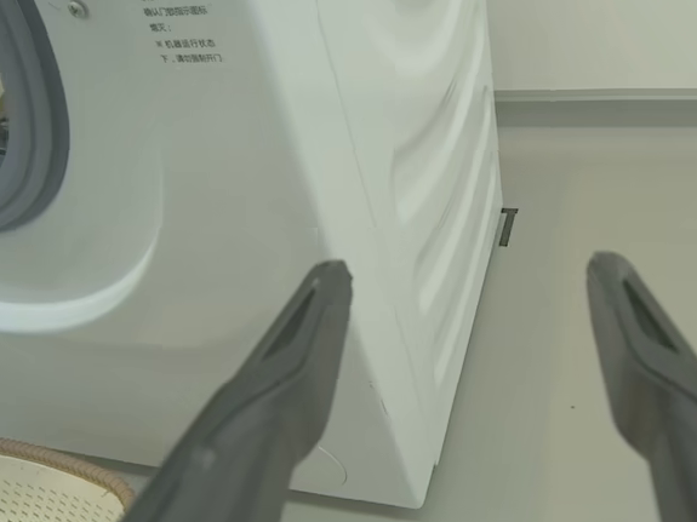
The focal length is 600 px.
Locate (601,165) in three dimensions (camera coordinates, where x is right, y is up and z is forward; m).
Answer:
(0.361, 0.134, 0.802)

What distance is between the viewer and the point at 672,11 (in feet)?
2.287

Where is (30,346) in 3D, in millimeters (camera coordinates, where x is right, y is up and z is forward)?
(-230, -62, 504)

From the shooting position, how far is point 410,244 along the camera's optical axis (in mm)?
428

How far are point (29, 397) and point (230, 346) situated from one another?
0.847ft

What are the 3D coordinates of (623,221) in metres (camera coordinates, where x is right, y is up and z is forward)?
(0.350, 0.048, 0.716)

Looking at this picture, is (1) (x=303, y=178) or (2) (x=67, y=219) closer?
(1) (x=303, y=178)

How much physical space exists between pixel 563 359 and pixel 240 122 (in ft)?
1.466

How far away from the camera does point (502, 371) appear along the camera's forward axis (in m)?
0.608

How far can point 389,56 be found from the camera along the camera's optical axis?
36.1 centimetres

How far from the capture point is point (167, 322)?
41.6cm

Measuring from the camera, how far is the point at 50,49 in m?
0.319

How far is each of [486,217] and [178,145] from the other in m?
0.438

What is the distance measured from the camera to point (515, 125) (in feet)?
3.039

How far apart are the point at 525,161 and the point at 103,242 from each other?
0.618 m

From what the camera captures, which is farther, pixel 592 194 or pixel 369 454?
pixel 592 194

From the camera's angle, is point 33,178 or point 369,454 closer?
point 33,178

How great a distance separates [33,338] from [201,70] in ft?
1.010

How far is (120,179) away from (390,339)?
18.8 centimetres

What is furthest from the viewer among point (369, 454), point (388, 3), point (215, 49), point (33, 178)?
point (369, 454)

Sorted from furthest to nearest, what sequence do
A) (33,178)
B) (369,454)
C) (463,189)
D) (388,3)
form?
1. (463,189)
2. (369,454)
3. (33,178)
4. (388,3)

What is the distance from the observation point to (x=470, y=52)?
1.787 ft

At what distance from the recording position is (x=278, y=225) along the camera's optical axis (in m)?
0.317
